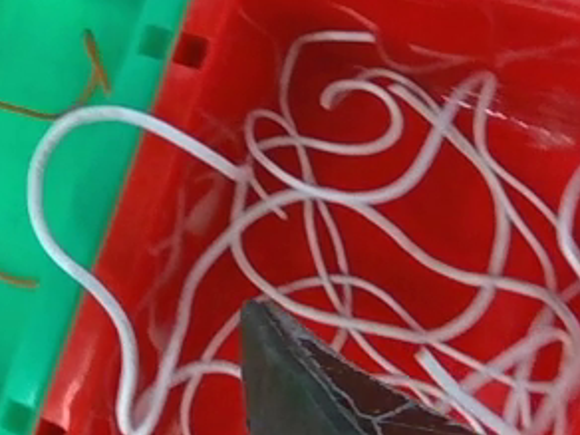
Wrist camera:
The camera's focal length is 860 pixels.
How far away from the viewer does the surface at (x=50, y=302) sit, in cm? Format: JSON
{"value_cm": 18.8}

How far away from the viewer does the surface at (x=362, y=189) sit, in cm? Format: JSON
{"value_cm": 24.6}

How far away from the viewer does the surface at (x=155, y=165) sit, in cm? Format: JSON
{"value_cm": 18.5}

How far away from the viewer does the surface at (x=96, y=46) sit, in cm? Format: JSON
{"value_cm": 26.7}

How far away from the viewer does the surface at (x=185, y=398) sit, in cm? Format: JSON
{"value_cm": 24.7}

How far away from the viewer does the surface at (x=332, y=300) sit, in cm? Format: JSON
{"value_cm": 24.6}

